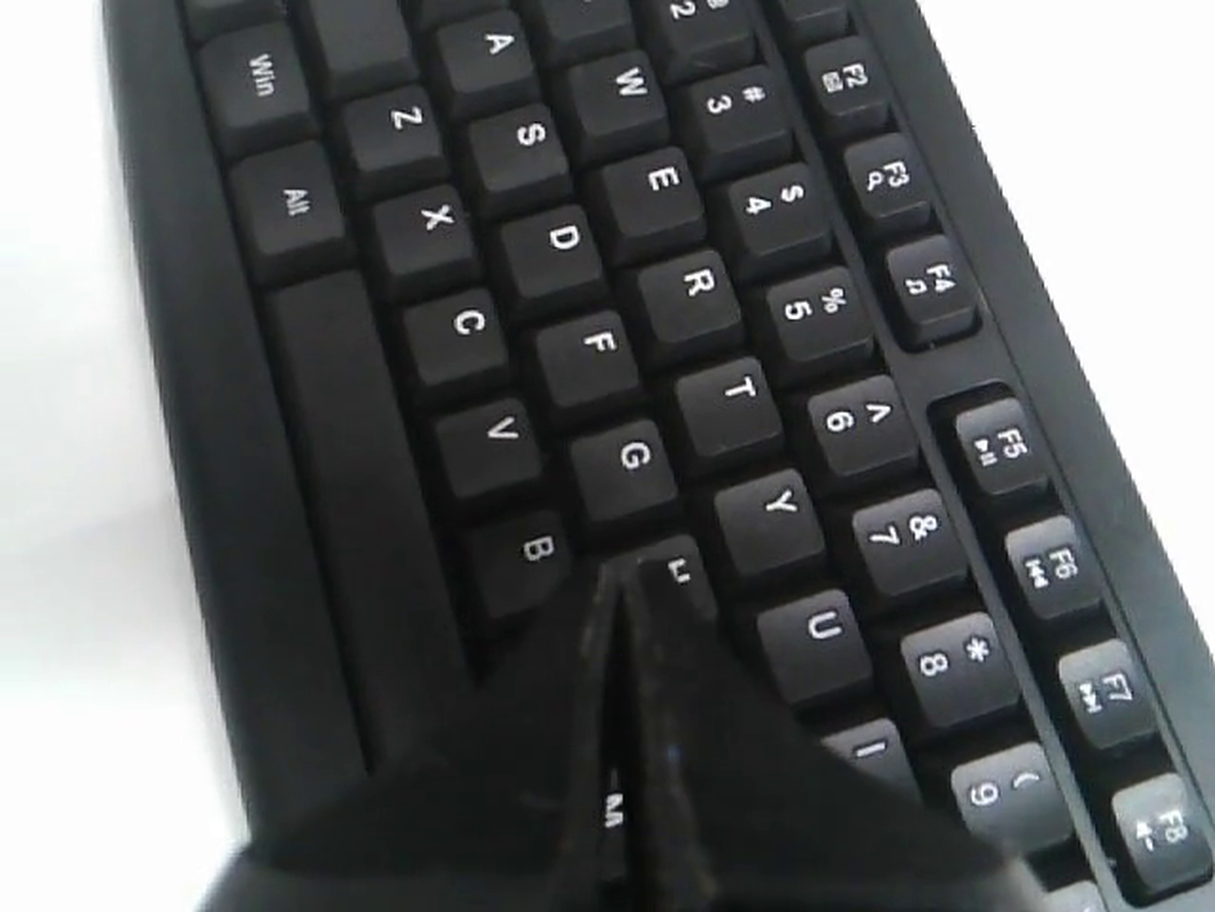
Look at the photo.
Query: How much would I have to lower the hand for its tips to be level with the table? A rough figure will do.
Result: 4cm
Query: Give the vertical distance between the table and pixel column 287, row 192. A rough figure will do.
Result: 2cm
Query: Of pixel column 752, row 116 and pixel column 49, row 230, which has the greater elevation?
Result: Pixel column 752, row 116
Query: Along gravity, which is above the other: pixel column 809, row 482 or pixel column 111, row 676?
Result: Pixel column 809, row 482
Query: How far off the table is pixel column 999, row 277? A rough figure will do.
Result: 2cm
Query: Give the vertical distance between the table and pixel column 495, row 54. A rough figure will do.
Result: 2cm
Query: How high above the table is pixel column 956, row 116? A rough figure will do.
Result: 2cm
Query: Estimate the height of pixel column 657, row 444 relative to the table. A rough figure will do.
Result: 2cm
